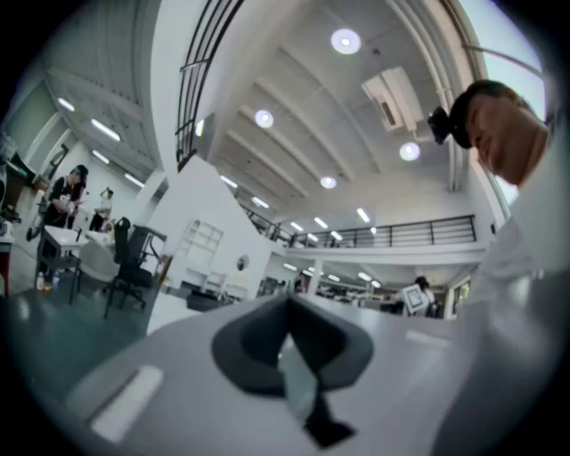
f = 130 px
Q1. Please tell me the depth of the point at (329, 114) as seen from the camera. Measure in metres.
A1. 3.48 metres

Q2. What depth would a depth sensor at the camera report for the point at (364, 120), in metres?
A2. 3.13 metres

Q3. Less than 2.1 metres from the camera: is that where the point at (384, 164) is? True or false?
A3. false

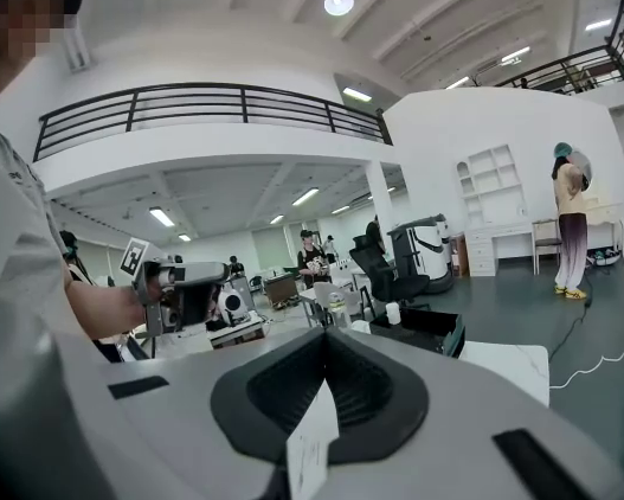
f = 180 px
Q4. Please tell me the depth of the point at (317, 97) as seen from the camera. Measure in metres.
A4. 2.52 metres

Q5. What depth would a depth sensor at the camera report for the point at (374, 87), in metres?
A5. 3.47 metres

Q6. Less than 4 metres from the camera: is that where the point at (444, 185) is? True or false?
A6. true

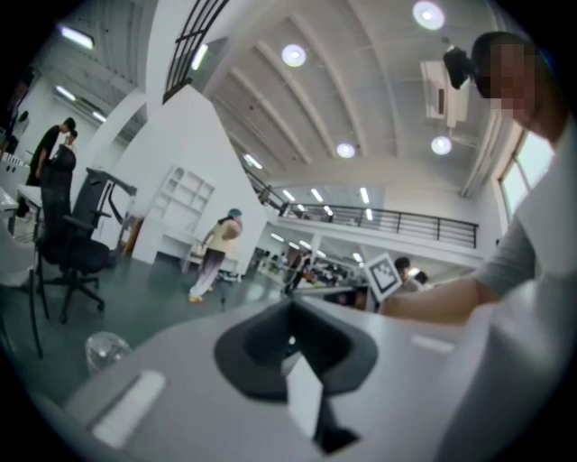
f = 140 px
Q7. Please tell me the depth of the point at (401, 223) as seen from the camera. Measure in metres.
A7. 3.38 metres

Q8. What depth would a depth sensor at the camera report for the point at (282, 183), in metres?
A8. 7.31 metres

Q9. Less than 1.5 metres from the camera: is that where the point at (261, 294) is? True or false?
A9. false

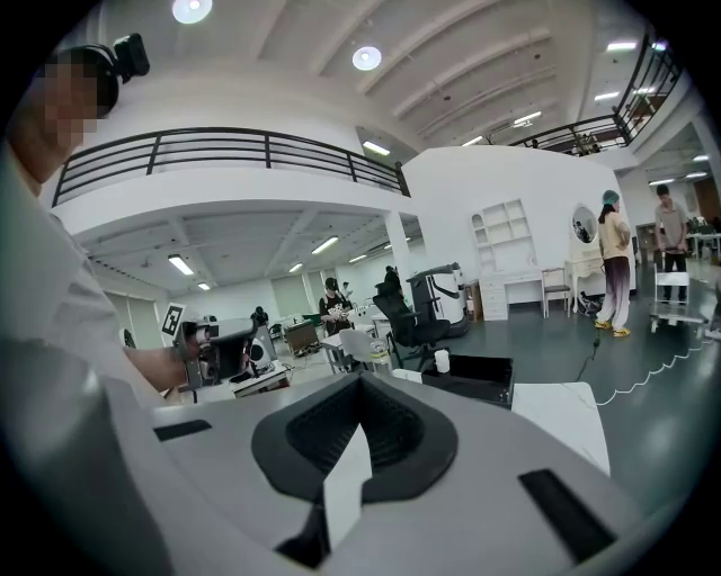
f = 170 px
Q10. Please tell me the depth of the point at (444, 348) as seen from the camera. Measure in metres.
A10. 1.90 metres

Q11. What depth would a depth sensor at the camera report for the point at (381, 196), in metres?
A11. 2.79 metres

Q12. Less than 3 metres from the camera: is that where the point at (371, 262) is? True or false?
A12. false

